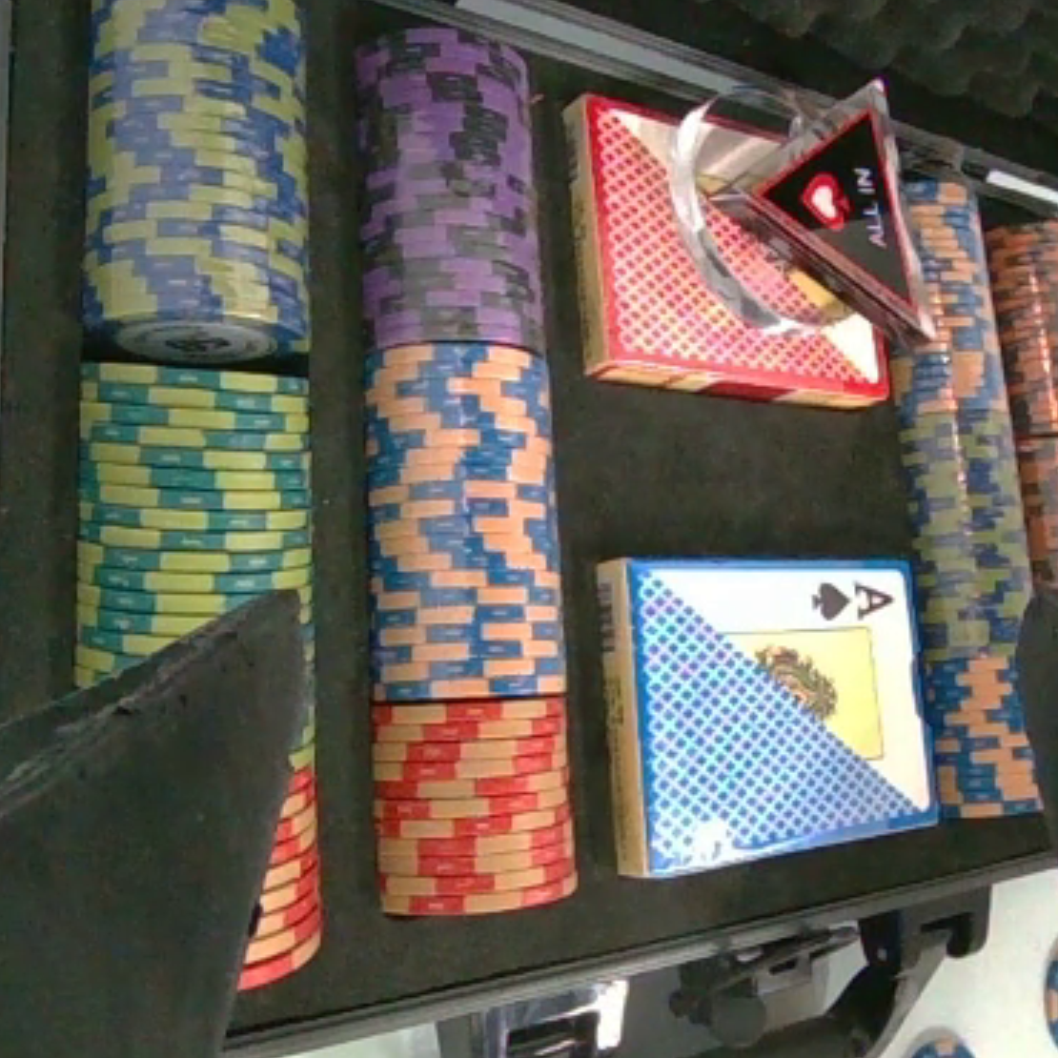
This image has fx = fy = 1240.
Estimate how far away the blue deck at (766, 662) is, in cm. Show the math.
True size ~ 6.5 cm
Endpoints: (759, 558), (779, 854)
Apparent size = sqrt((779 - 759)**2 + (854 - 558)**2) = 297 px
Depth = focal length * true size / apparent size = 1240 * 6.5 / 297 = 27.1 cm
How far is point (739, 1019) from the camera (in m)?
0.283
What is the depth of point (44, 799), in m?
0.087
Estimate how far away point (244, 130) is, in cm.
21.5
